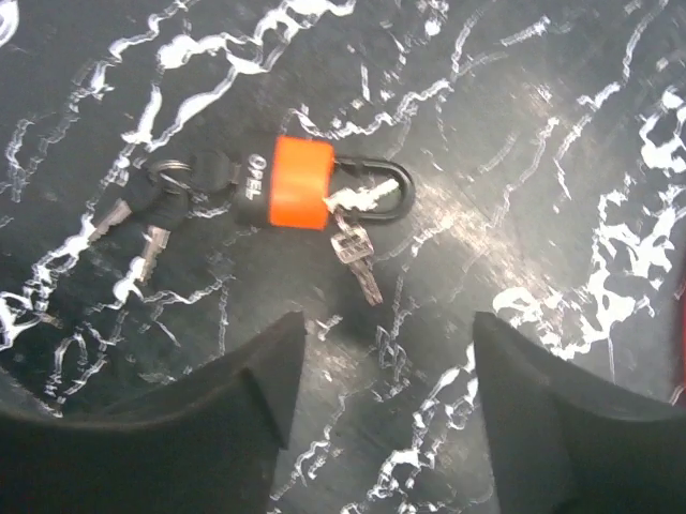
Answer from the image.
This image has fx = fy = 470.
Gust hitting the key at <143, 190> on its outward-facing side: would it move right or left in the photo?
right
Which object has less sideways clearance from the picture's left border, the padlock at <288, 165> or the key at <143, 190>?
the key
